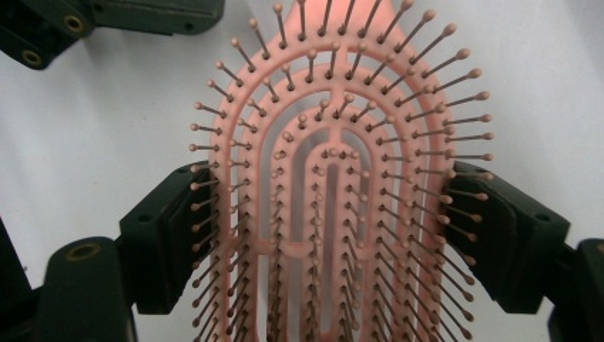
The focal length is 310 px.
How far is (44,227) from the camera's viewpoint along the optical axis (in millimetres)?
137

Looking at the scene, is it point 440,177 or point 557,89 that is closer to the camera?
point 440,177

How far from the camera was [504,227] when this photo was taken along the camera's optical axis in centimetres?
6.8

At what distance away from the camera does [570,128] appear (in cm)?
12.9

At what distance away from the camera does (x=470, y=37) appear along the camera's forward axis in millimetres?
130

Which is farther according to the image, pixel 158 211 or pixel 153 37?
pixel 153 37

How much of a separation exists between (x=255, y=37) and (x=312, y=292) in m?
0.105

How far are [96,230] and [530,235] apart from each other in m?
0.157

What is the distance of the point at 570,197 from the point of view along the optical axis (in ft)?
0.424

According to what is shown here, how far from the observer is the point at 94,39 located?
0.135m

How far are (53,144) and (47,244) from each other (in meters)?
0.045

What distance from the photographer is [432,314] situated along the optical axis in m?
0.082

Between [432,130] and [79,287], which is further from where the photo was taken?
[432,130]

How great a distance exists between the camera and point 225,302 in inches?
3.35

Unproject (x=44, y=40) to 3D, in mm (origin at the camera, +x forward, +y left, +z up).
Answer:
(105, 88, 45)

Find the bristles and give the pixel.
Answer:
[335, 214]

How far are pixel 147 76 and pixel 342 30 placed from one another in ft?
0.318

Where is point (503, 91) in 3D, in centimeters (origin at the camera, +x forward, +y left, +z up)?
(13.0, -8.5, 3.3)
